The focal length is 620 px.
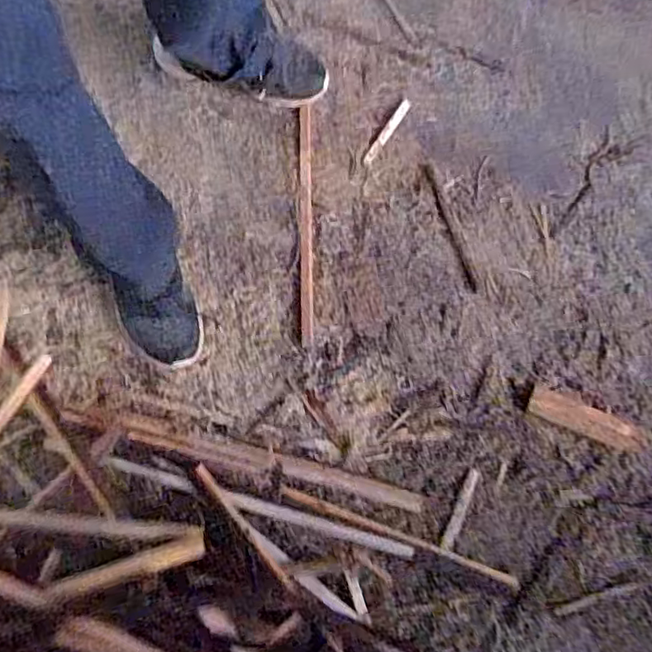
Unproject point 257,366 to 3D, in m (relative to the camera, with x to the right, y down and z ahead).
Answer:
(-0.096, 0.056, 0.862)

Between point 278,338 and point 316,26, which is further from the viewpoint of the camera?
point 316,26

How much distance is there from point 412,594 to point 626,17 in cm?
101.9

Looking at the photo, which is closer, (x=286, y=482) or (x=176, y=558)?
(x=176, y=558)

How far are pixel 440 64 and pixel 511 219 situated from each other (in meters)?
0.292

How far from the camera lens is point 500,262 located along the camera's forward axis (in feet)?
3.071

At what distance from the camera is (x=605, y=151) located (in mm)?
993

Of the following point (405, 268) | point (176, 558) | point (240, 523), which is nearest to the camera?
point (176, 558)

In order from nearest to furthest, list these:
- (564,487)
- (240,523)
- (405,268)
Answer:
(240,523) → (564,487) → (405,268)

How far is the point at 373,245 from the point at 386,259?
0.099 feet

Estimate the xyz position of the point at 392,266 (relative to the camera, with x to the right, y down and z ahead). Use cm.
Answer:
(9.8, -8.8, 92.6)

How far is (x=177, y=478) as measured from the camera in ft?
2.603

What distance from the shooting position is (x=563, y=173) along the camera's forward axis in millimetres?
991

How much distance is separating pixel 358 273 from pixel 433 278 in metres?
0.112

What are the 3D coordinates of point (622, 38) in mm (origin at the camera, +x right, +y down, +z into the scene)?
(511, -496, 1093)

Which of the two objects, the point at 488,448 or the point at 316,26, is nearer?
the point at 488,448

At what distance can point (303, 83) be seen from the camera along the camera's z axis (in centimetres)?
95.8

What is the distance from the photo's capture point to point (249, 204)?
3.072 feet

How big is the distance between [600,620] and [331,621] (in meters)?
0.347

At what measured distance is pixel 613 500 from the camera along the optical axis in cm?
83.7

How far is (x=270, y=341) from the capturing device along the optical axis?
0.877 m

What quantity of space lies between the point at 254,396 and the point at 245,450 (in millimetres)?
78

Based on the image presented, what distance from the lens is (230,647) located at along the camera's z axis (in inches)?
26.72
